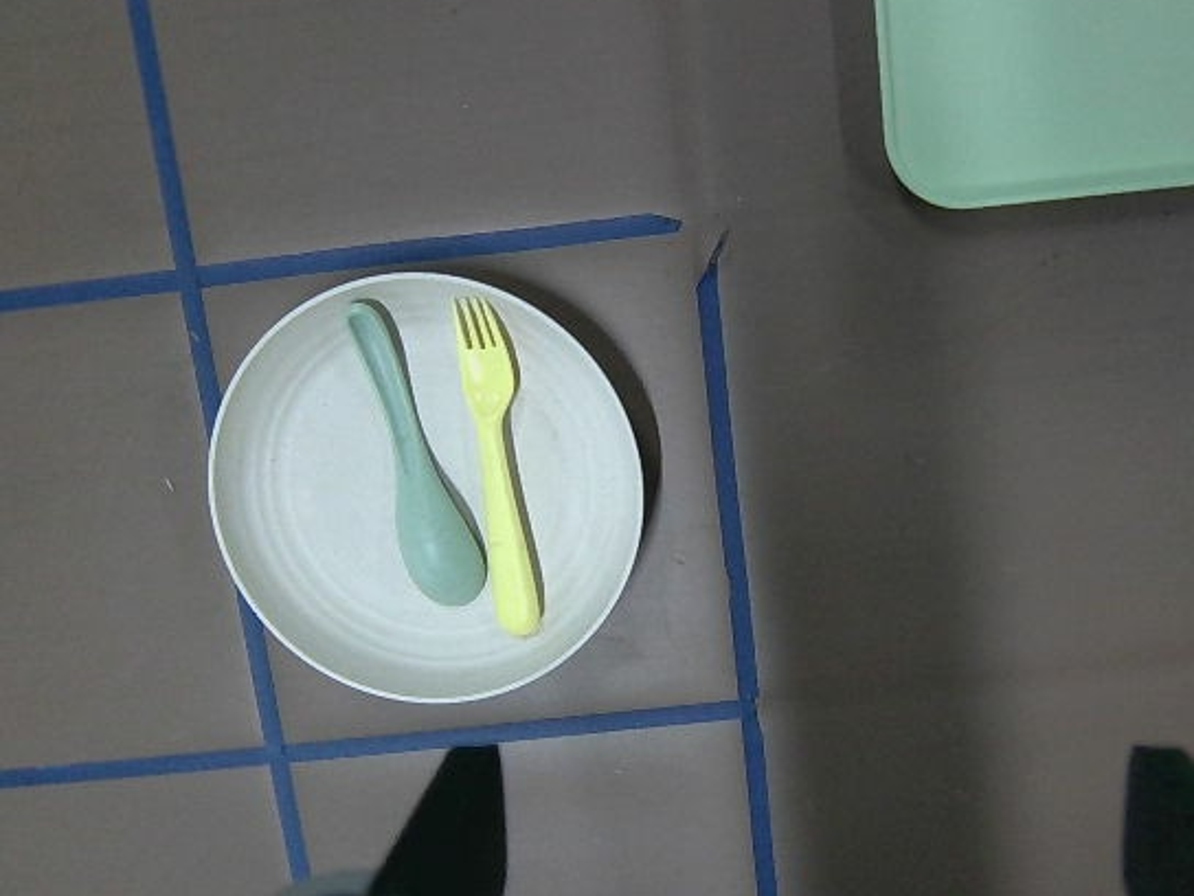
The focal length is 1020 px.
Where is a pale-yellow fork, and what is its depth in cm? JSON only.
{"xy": [501, 488], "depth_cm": 47.4}
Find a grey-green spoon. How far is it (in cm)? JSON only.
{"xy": [415, 475], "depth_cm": 47.8}
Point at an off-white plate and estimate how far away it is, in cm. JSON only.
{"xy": [310, 506], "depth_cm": 48.7}
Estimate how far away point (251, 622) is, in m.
0.50
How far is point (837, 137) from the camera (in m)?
0.46
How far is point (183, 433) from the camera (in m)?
0.49
